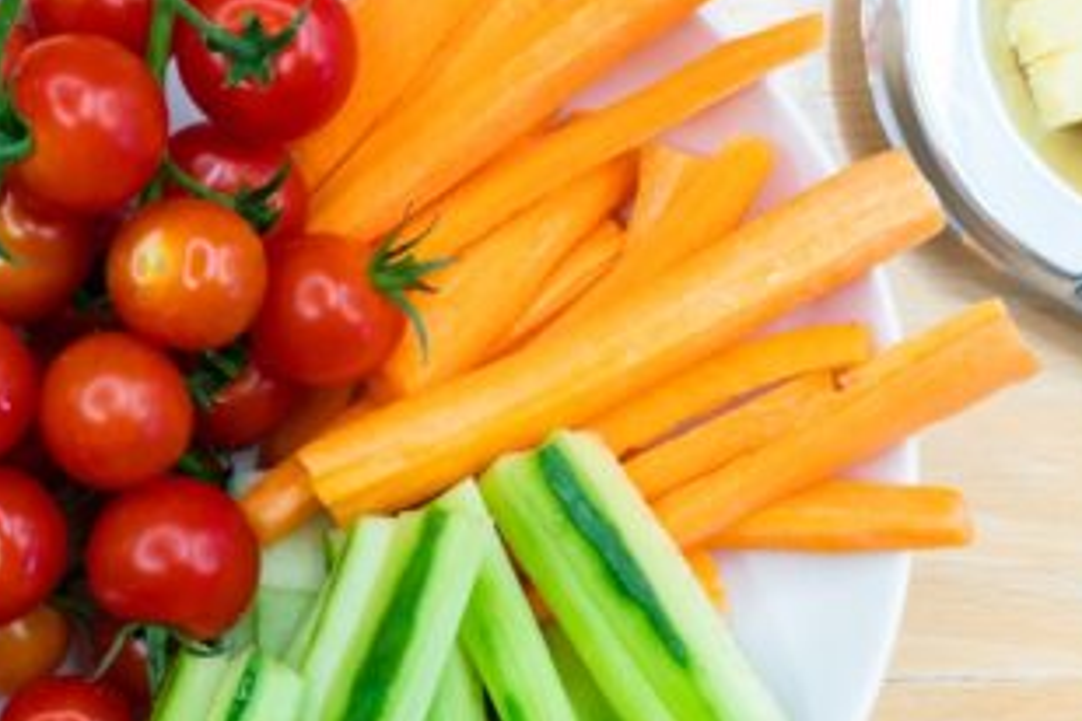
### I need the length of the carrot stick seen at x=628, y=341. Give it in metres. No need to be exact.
0.11 m

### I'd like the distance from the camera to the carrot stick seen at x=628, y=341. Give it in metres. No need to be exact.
0.44 m

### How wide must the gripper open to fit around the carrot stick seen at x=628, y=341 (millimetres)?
14 mm

